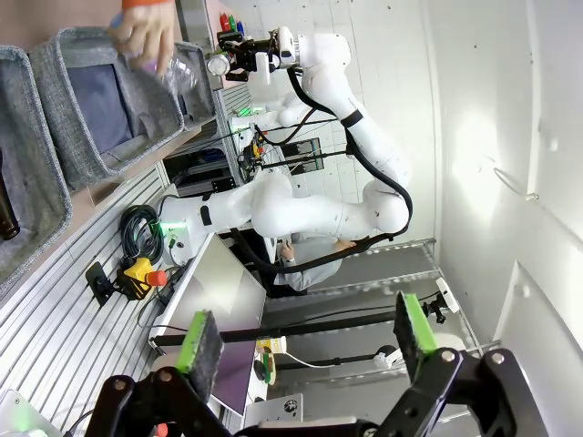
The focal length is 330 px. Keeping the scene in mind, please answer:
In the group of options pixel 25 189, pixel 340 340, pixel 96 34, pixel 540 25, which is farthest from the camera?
pixel 340 340

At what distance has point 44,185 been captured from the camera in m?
0.31

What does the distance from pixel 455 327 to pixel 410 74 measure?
9.354 feet

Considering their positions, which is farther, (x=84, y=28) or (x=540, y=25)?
(x=540, y=25)

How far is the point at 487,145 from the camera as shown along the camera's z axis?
2422 millimetres

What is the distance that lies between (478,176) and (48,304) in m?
3.16

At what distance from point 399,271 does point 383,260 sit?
30.6 cm

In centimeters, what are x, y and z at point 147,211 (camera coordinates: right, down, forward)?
(-38.6, -3.2, 82.3)

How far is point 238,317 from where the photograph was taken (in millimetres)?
1121

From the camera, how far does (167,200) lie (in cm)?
95.6

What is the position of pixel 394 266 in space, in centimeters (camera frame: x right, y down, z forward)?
(133.3, 55.2, 412.5)

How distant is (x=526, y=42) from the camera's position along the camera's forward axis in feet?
4.93

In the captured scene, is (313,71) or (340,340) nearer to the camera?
(313,71)

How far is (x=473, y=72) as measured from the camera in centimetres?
235.0

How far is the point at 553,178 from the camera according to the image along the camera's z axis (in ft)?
5.30

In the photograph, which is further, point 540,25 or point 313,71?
point 540,25

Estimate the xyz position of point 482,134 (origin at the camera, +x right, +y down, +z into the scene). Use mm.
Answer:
(1650, -777, 2467)

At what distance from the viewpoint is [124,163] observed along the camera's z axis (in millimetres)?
420

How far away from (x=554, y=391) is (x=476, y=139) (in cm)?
223.9

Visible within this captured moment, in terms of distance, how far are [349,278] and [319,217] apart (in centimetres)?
331.1

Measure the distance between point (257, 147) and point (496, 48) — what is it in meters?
2.00

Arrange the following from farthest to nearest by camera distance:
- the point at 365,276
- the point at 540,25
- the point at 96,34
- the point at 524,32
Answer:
the point at 365,276
the point at 524,32
the point at 540,25
the point at 96,34

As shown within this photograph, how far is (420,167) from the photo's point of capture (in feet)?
12.36
